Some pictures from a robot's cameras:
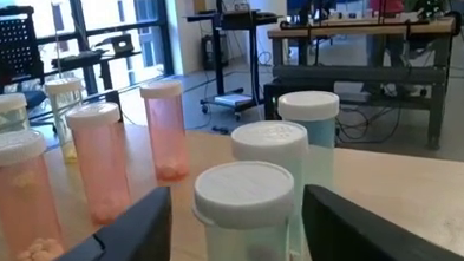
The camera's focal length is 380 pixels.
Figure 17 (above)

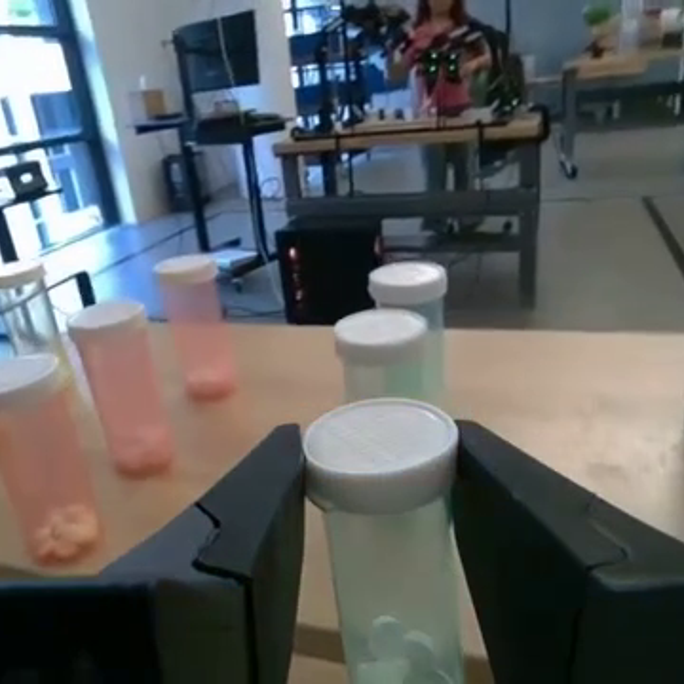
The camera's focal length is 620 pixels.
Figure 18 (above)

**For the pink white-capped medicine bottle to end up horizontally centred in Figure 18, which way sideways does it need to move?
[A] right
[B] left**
[A] right

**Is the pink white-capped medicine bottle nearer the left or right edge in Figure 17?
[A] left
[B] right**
[A] left

